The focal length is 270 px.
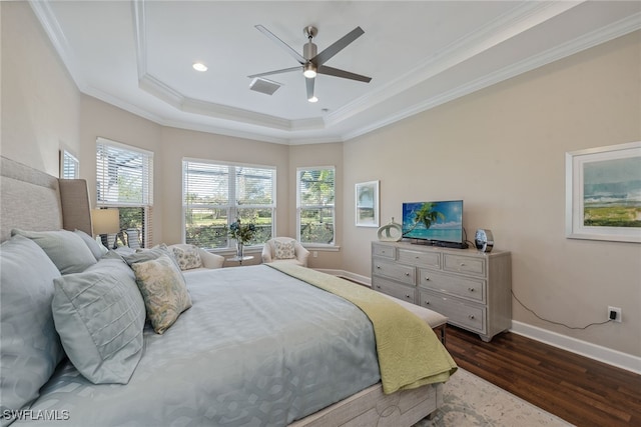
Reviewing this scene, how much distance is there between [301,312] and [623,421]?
7.05ft

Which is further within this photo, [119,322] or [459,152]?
[459,152]

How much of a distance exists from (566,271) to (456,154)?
1.71m

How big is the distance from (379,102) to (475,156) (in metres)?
1.45

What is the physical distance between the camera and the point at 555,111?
260 cm

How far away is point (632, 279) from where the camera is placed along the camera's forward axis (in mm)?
2191

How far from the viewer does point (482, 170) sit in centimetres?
319

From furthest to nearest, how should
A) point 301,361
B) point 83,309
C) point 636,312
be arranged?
point 636,312
point 301,361
point 83,309

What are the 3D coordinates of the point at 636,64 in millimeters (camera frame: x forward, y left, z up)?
(2162, -2566, 1212)

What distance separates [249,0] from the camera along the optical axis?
216 centimetres

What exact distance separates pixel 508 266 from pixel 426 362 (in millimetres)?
1993

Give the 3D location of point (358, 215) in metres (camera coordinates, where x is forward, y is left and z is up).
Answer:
(5.00, -0.70, -0.04)

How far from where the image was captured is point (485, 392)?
1.93 metres

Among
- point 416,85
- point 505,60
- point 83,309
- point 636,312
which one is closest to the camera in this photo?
point 83,309

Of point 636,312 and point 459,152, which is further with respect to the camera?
point 459,152

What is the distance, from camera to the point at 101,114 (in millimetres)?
3375

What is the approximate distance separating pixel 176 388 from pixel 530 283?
128 inches

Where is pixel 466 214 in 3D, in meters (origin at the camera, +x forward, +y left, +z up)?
(3.34, -1.83, -0.01)

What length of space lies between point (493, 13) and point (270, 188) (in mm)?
4157

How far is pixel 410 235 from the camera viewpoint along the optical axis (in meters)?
3.79

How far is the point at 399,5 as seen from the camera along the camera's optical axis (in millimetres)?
2211

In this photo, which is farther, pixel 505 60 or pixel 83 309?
pixel 505 60

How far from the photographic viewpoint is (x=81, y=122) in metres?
3.15
